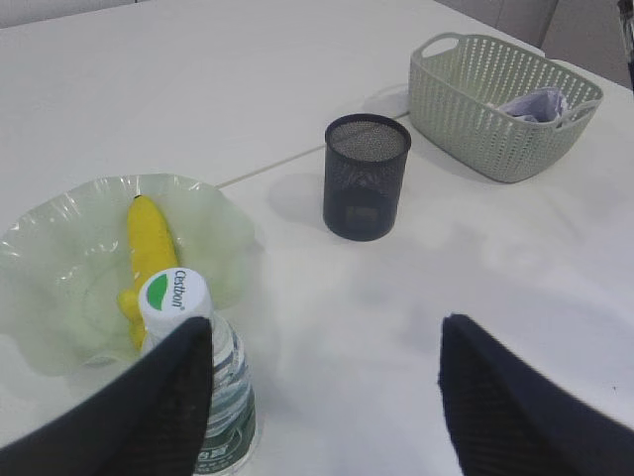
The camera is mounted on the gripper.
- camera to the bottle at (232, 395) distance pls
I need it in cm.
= 27.2
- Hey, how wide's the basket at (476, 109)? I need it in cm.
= 21.3
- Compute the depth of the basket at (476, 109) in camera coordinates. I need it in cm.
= 54.1
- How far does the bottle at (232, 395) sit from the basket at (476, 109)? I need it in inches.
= 16.3
